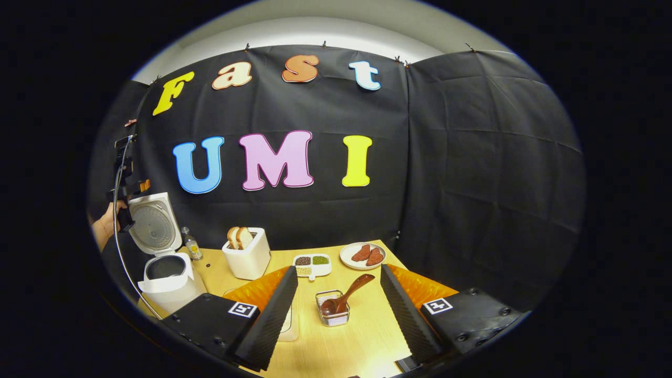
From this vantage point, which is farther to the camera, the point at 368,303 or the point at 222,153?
the point at 222,153

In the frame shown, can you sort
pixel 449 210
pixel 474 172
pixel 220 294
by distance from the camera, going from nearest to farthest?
1. pixel 220 294
2. pixel 474 172
3. pixel 449 210

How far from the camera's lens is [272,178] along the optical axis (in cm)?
76.4

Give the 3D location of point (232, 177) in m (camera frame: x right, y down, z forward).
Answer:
(-0.512, -0.084, 0.705)

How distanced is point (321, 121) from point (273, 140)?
0.260 metres

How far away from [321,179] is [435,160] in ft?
2.102

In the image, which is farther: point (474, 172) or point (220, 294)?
point (474, 172)

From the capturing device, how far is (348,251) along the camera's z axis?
0.699m

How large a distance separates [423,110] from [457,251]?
94.8cm

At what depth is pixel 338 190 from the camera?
861mm

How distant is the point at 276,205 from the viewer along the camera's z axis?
793mm

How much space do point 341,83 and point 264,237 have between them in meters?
0.963

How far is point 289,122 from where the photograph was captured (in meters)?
0.727

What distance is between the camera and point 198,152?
61.8 centimetres

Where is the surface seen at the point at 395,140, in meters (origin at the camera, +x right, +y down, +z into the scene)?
(0.343, -0.340, 0.896)

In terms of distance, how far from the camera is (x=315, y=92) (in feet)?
2.372

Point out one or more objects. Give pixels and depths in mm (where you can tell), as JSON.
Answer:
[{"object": "chopstick holder", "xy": [332, 315], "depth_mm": 294}, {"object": "desk", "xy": [363, 340]}, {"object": "wooden spoon", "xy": [346, 295], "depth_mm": 328}, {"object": "rice cooker", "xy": [165, 275]}]

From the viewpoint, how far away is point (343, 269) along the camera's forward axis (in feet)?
1.922
